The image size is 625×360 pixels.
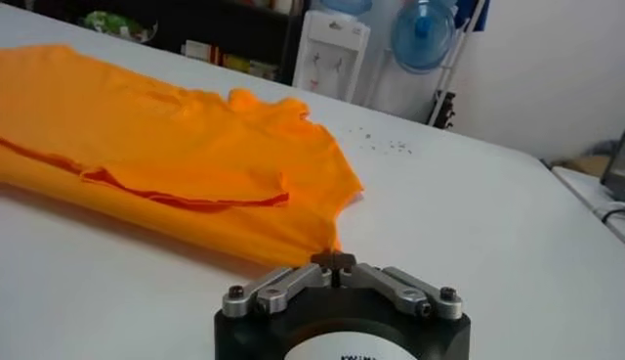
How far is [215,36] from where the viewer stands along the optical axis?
182.9 centimetres

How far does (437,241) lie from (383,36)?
1.57 m

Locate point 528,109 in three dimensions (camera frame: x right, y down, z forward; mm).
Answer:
(1209, -409, 1802)

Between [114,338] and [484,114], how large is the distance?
6.773ft

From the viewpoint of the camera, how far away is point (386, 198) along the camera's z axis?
365mm

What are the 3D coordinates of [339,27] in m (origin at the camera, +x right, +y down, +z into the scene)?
(0.101, -0.668, 1.391)

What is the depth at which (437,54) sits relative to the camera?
1360 millimetres

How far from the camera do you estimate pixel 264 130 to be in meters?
0.42

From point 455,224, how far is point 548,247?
11.0cm

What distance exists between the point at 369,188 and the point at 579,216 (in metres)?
0.32

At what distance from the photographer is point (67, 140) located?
31.6 cm

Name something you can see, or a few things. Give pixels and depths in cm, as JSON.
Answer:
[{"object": "shirt", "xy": [165, 147], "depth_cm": 34.5}]

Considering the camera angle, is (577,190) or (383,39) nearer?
(577,190)

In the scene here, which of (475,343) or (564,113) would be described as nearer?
(475,343)

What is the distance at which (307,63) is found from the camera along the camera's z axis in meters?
1.50

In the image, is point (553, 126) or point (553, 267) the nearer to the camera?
point (553, 267)

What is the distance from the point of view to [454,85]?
180.4cm

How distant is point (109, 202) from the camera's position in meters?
0.24
